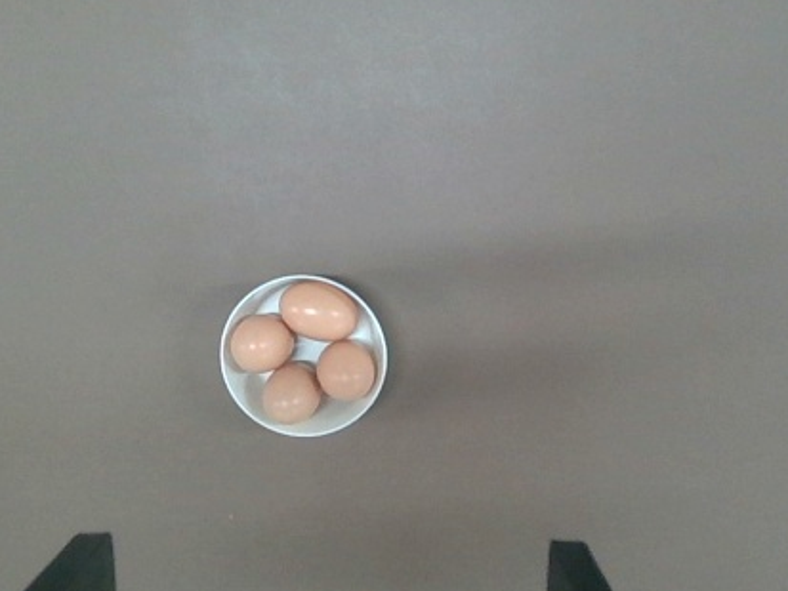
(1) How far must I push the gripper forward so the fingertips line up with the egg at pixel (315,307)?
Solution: The egg at pixel (315,307) is 36.3 centimetres ahead.
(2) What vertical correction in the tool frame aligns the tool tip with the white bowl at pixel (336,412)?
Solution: The gripper's vertical error to the white bowl at pixel (336,412), expressed in its own frame, is 7.8 centimetres down.
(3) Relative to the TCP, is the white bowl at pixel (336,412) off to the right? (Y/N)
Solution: N
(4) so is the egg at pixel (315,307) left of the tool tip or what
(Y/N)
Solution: Y
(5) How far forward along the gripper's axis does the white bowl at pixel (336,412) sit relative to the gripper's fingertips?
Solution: The white bowl at pixel (336,412) is 37.8 centimetres ahead.
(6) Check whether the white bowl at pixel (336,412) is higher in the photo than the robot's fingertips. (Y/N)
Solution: Y.
